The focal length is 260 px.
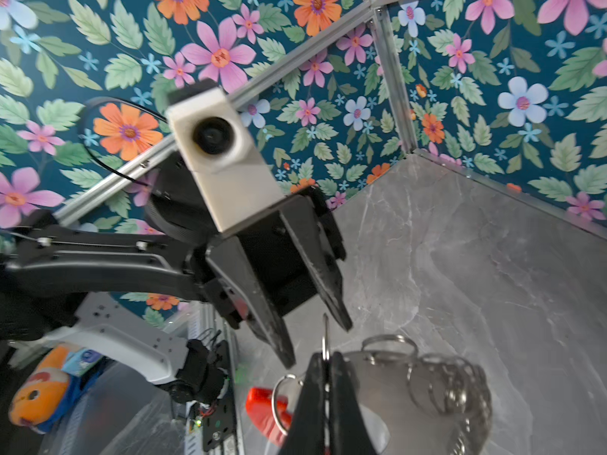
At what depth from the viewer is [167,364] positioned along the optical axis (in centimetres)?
46.1

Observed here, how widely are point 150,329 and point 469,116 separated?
75.1 centimetres

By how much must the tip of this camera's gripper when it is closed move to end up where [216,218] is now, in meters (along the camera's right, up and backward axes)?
(-0.062, 0.054, -0.075)

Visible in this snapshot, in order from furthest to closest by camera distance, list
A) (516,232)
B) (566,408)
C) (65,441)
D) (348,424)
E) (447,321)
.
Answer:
1. (65,441)
2. (516,232)
3. (447,321)
4. (566,408)
5. (348,424)

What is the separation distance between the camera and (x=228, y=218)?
0.563 ft

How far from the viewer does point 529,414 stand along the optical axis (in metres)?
0.316

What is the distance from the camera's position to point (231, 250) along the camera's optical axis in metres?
0.164

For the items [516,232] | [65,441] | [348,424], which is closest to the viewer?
[348,424]

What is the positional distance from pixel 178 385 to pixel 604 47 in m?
0.809

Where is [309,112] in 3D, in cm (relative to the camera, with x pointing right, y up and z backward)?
(1.9, 29.5, -69.1)

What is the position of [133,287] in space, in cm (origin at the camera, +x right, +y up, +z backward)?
(-17.4, -5.8, -28.4)

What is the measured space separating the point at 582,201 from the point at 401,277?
1.142 feet

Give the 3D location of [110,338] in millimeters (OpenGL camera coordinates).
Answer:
(-274, -149, -399)

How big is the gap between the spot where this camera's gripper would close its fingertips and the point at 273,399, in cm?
26.9

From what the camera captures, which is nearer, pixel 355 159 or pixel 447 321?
pixel 447 321

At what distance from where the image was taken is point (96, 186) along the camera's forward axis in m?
0.615

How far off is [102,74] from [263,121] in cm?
32.5

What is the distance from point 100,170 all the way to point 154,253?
47.9 cm

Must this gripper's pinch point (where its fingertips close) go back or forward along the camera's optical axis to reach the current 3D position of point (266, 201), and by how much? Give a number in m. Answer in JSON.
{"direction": "forward", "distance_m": 0.081}

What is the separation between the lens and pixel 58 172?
23.32 inches

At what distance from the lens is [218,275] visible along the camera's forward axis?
0.166 meters

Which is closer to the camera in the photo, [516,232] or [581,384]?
[581,384]

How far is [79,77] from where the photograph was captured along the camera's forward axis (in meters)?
0.529

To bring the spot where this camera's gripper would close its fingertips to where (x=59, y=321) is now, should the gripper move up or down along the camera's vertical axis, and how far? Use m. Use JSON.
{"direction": "down", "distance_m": 0.059}

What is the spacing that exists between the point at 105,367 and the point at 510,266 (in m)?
1.093

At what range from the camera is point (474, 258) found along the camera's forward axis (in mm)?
478

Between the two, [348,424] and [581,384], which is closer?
[348,424]
